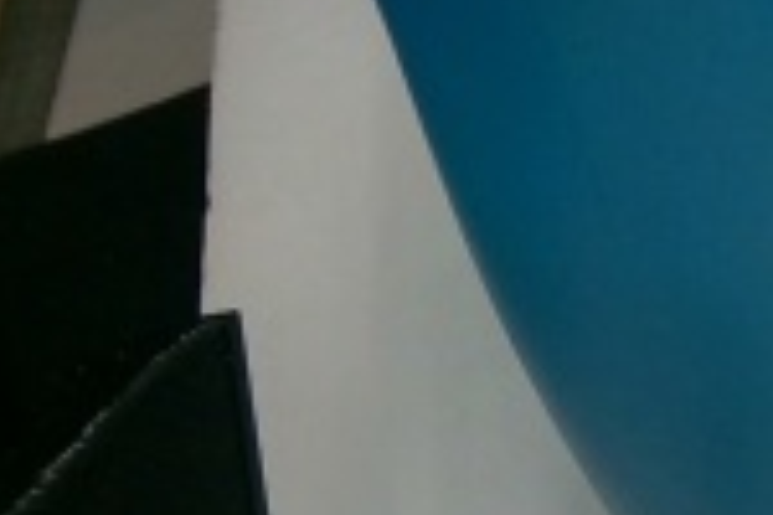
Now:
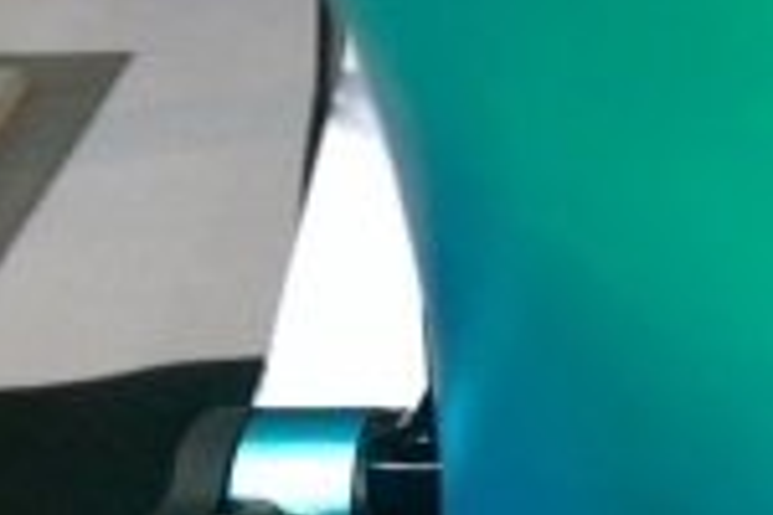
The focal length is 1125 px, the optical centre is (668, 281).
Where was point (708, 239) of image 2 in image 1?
out of view
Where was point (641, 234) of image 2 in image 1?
out of view
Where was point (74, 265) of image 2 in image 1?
hidden
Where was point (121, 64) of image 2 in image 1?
out of view
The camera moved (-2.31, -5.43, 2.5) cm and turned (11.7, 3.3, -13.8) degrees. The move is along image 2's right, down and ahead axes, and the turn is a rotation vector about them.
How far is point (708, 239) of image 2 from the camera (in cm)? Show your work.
Match in image 1: out of view, so can't triangulate
Depth by eye ≈ 4.9 cm
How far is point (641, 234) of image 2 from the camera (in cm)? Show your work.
Match in image 1: out of view, so can't triangulate
Depth by eye ≈ 5.0 cm
